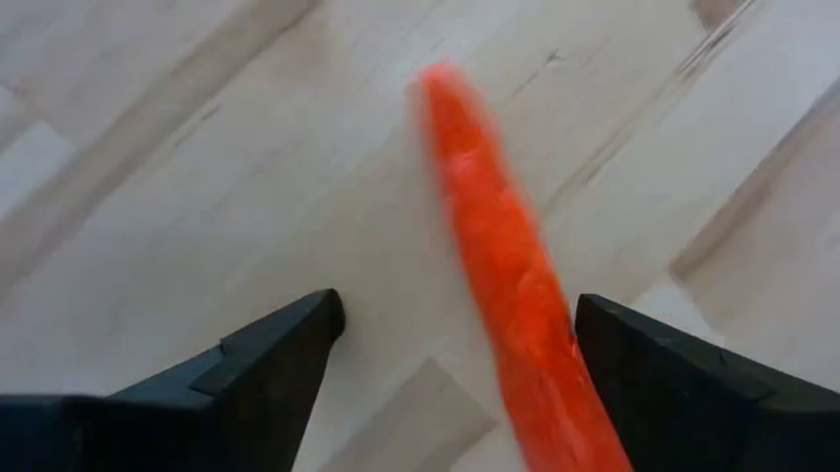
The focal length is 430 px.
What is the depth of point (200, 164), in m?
0.09
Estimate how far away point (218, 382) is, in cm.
6.1
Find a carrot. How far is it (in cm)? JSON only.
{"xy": [567, 438], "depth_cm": 10.8}
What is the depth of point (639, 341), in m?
0.08
